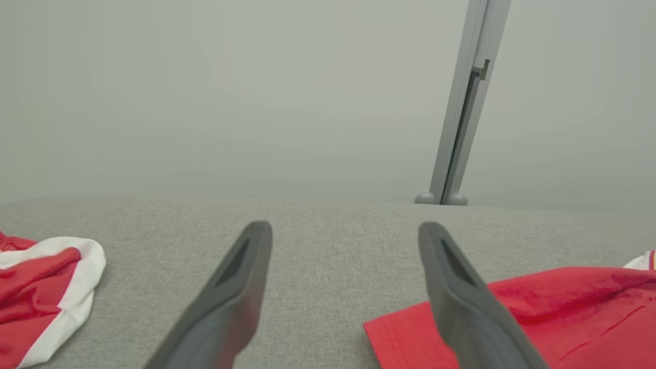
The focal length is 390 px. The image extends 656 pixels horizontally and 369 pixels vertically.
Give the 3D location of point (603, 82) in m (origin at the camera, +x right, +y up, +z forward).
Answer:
(0.499, 0.187, 0.664)

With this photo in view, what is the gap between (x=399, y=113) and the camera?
694 mm

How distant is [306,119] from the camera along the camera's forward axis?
2.301ft

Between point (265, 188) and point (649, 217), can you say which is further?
point (265, 188)

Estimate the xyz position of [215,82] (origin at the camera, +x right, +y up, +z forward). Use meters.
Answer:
(-0.189, 0.172, 0.674)

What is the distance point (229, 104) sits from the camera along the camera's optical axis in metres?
0.691

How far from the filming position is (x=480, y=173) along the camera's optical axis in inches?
29.56

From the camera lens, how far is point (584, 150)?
2.370 ft

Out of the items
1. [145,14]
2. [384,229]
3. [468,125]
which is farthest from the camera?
[468,125]

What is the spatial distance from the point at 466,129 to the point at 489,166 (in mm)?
95

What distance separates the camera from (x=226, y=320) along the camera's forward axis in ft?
0.241

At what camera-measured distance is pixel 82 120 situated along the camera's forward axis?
0.705 m

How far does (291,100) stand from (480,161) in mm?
378

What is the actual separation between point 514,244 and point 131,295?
349 millimetres

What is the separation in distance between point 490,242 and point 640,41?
1.808 feet

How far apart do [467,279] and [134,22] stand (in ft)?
2.308

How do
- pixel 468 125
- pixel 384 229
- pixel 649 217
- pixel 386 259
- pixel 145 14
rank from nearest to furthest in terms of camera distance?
1. pixel 386 259
2. pixel 384 229
3. pixel 649 217
4. pixel 145 14
5. pixel 468 125

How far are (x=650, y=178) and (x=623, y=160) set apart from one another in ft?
0.288

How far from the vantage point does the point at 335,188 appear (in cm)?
75.8

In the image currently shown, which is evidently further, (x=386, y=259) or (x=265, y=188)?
(x=265, y=188)

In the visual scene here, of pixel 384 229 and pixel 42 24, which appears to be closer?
pixel 384 229

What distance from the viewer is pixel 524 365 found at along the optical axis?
61mm

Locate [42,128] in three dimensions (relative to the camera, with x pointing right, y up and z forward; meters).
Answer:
(-0.506, 0.099, 0.712)
